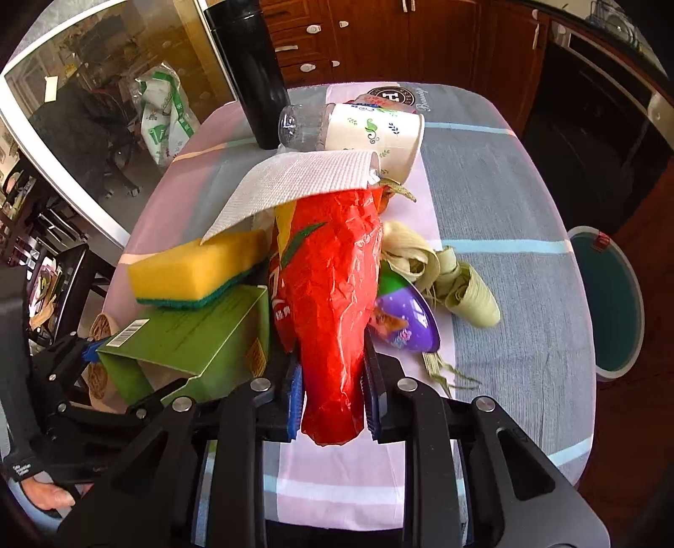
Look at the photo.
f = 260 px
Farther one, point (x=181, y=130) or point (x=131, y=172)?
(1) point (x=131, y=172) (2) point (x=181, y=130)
1

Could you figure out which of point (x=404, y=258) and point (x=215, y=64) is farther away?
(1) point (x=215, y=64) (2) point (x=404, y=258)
1

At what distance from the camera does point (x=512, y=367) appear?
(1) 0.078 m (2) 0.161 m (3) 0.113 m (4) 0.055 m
2

